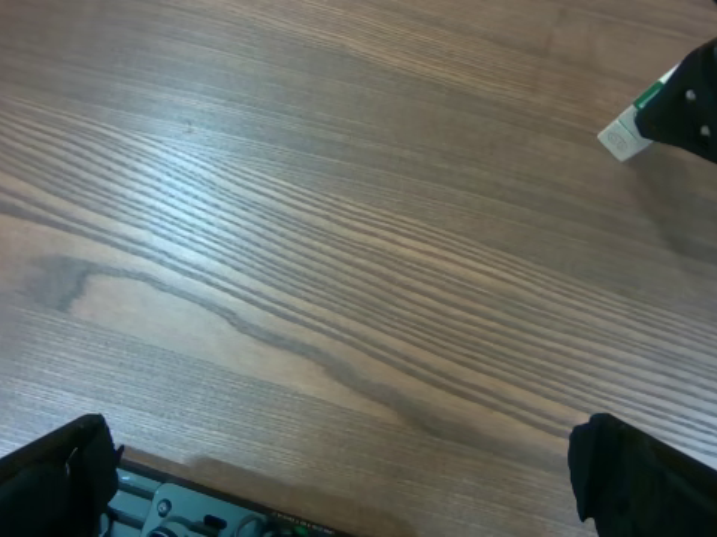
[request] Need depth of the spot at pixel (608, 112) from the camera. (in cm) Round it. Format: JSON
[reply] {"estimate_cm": 40}
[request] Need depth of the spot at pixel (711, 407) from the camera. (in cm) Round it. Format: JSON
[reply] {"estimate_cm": 36}
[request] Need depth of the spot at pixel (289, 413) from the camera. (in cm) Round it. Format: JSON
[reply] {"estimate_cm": 35}
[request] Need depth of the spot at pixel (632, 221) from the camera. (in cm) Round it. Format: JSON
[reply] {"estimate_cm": 38}
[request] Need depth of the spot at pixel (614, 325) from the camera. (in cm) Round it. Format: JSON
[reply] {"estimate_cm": 37}
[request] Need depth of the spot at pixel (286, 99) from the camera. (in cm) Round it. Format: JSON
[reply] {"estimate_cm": 39}
